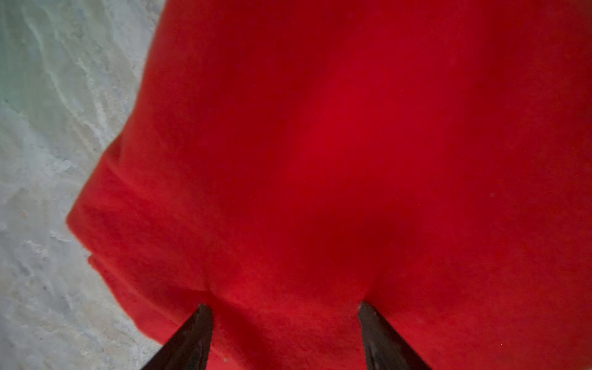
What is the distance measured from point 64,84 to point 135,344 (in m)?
0.252

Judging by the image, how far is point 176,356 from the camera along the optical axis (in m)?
0.065

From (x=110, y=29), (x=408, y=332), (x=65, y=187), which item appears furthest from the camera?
(x=65, y=187)

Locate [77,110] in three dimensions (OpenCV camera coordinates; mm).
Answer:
(-167, -66, 167)

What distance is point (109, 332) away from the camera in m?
0.239

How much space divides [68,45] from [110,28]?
39 millimetres

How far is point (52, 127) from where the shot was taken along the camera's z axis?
175 mm

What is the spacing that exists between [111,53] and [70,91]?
1.96 inches

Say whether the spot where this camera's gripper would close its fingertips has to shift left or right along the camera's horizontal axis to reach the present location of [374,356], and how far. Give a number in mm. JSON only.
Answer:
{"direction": "right", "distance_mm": 35}

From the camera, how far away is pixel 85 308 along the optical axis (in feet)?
0.771

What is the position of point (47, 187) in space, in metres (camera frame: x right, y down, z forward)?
(-0.224, -0.009, 0.195)

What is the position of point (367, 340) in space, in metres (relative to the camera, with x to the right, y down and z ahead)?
(0.033, 0.053, 0.083)

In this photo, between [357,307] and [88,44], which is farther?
[88,44]

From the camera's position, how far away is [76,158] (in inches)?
7.08

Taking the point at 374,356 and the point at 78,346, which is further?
the point at 78,346

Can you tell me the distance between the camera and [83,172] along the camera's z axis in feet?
0.600

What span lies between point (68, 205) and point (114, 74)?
0.422 feet

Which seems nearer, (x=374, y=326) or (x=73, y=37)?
(x=374, y=326)

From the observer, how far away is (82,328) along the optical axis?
247 millimetres

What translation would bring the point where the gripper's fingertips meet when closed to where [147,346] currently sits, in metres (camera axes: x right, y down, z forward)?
(-0.156, 0.107, 0.140)

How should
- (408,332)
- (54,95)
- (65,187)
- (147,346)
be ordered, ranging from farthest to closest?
(147,346)
(65,187)
(54,95)
(408,332)

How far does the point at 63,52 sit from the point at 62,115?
4.6 centimetres

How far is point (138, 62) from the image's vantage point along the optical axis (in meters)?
0.148

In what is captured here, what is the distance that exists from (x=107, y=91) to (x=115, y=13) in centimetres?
4.9

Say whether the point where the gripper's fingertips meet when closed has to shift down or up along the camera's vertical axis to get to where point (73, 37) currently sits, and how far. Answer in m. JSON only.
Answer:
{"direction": "up", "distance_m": 0.159}

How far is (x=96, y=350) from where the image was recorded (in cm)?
25.5

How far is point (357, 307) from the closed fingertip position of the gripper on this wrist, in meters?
0.045
